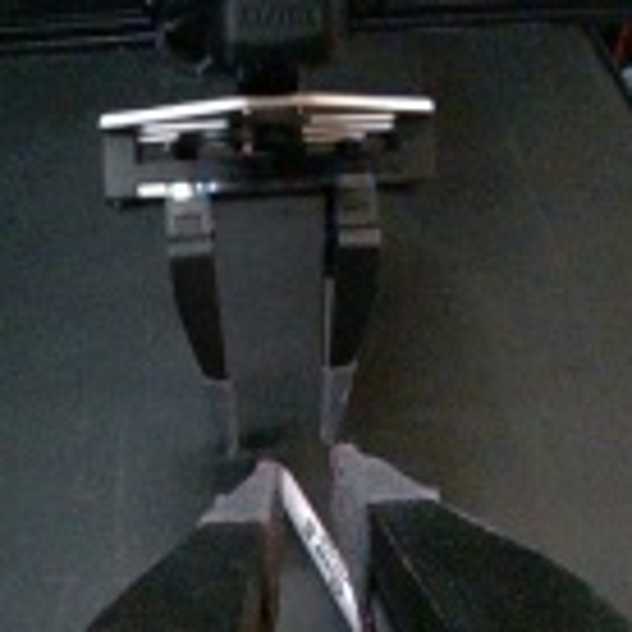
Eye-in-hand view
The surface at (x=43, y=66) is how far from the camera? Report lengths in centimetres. I'd say 62.1 centimetres.
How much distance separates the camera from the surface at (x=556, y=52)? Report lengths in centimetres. Approximately 64.5 centimetres.
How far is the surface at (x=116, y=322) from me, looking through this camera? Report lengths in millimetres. The surface at (x=116, y=322) sits about 436 millimetres away.
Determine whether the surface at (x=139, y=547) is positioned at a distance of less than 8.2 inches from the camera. no
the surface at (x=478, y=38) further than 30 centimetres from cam yes
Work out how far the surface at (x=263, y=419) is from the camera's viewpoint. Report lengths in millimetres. It's roughly 396 millimetres from the lens.
